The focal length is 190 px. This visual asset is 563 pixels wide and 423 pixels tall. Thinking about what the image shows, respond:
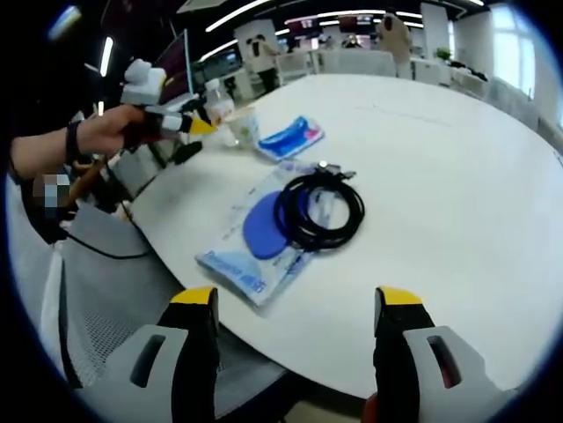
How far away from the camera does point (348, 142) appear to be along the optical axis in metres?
0.335

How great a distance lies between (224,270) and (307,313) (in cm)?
9.7

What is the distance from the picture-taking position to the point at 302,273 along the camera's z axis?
0.623 ft

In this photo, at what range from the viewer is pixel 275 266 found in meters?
0.191

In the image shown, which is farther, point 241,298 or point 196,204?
point 196,204

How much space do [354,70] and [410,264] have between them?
2.845m

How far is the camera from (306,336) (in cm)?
14.4

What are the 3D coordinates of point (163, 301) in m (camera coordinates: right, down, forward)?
(-0.182, 0.135, 0.195)

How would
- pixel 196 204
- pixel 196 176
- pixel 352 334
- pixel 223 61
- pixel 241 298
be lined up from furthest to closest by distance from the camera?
pixel 223 61, pixel 196 176, pixel 196 204, pixel 241 298, pixel 352 334

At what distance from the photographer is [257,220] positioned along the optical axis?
0.238m

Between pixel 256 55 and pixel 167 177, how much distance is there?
10.745 ft

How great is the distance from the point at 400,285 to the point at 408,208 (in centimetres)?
10.6

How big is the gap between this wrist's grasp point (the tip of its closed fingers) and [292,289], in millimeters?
61

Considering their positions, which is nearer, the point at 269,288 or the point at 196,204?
the point at 269,288

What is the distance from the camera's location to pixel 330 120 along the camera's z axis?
0.418 metres

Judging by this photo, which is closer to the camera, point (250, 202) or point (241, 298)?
point (241, 298)

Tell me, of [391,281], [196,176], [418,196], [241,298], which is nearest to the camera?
[391,281]

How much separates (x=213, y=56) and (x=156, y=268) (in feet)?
16.597

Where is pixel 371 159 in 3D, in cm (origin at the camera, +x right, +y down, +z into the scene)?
(13.7, -8.1, 28.9)

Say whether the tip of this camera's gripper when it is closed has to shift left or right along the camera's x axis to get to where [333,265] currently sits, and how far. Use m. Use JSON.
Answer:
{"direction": "right", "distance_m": 0.034}

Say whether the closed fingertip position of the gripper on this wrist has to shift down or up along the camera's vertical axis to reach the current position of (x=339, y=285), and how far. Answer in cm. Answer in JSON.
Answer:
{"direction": "down", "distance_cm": 2.3}

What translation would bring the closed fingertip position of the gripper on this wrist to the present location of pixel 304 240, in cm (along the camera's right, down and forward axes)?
(0.4, -1.9, 7.3)

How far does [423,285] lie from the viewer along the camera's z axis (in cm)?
14.4

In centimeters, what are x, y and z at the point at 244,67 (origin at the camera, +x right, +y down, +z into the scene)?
(-98.1, -293.5, 303.4)

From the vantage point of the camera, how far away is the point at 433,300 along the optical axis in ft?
0.424

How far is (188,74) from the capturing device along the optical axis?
1.258 ft

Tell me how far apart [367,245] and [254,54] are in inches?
141.07
